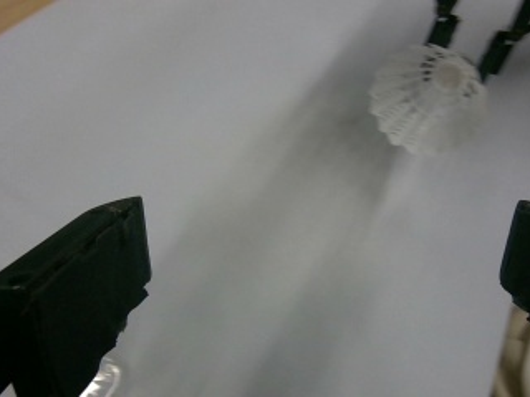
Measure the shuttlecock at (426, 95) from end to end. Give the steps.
Actual size ≈ 6.4 cm
Edge pixels: (406, 51), (449, 146)
Size in pixels = √((449 - 406)² + (146 - 51)²) = 104 px
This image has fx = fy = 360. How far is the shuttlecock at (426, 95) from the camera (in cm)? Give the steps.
Distance from the camera = focal length · actual size / size in pixels = 360 · 6.4 / 104 = 22.2 cm
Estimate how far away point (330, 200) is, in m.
0.270
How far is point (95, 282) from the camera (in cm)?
6.8
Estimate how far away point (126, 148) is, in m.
0.285
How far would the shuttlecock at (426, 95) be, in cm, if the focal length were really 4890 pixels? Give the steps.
Distance from the camera = focal length · actual size / size in pixels = 4890 · 6.4 / 104 = 300.9 cm
